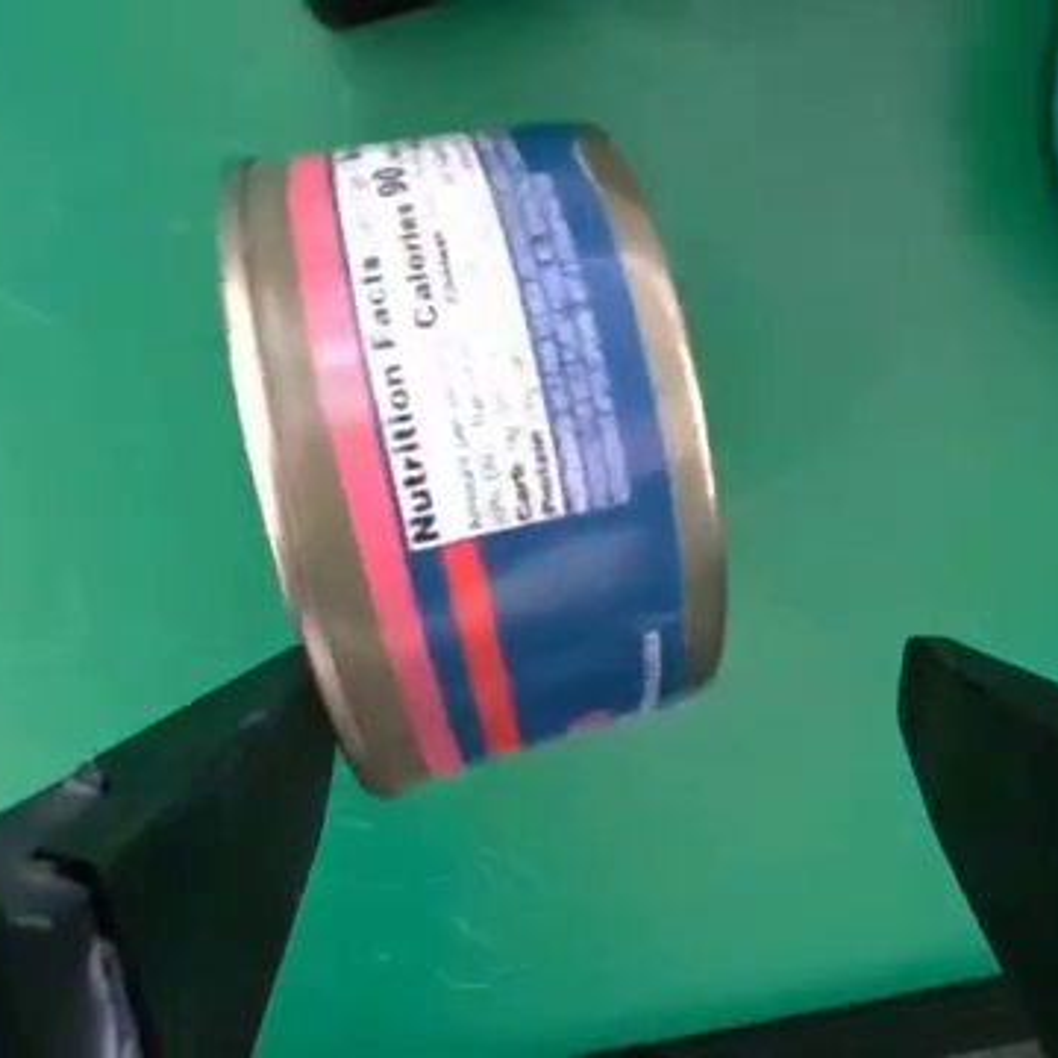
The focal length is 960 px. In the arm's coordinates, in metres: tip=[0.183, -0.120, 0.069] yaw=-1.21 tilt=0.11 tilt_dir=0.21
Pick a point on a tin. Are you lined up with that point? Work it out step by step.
Tin: at (471, 456)
Where the gripper would land: (611, 689)
Gap right in the picture ≈ -0.015 m
Gap up in the picture ≈ 0.028 m
Picture right, in the arm's axes = (cos(yaw), sin(yaw)) = (cos(-1.21), sin(-1.21)) = (0.353, -0.936)
Picture up, in the arm's axes = (-sin(yaw), cos(yaw)) = (0.936, 0.353)
Move = gap right × picture right + gap up × picture up = -0.015 × (0.353, -0.936) + 0.028 × (0.936, 0.353) = (0.021, 0.024) m
New position = tip + move = (0.183, -0.120) + (0.021, 0.024) = (0.204, -0.096) m
Length of the move = √(0.021² + 0.024²) = 0.032 m
Lined up (within 0.02 m)? 0.032 ≥ 0.02, so no
